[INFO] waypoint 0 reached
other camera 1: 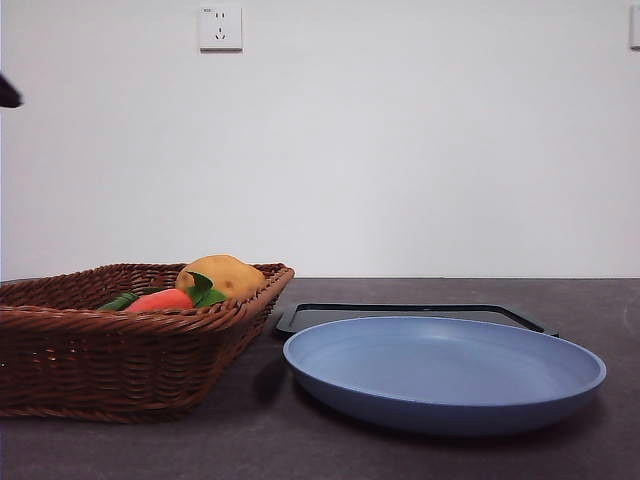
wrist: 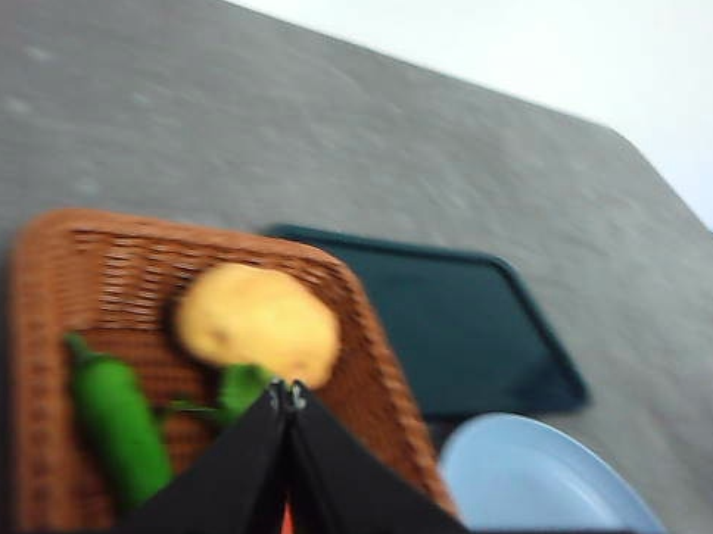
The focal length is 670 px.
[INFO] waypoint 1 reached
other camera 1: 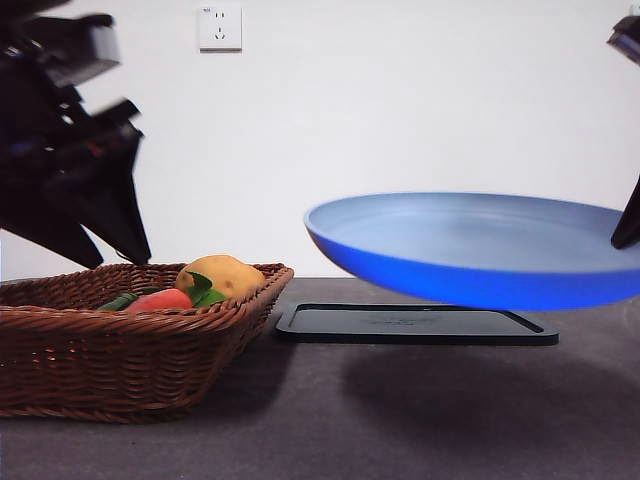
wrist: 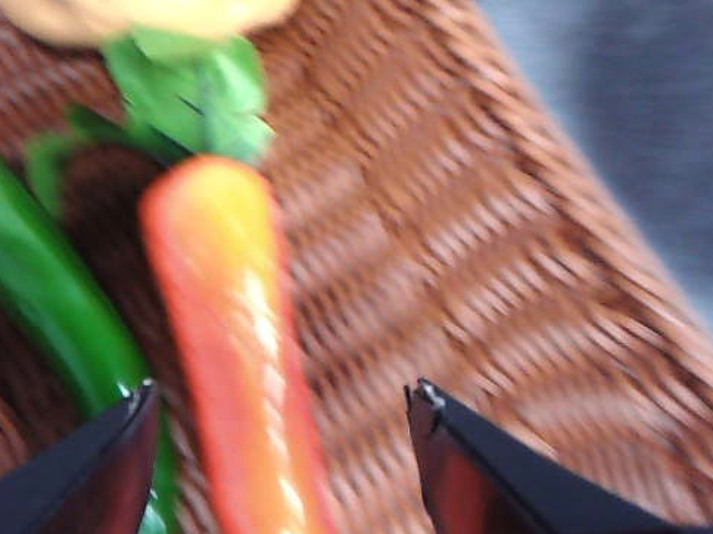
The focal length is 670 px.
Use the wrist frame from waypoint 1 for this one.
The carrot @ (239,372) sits 5cm from the gripper's fingertips.
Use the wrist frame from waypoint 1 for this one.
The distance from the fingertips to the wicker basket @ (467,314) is 11cm.
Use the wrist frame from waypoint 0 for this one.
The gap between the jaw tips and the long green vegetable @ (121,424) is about 19cm.
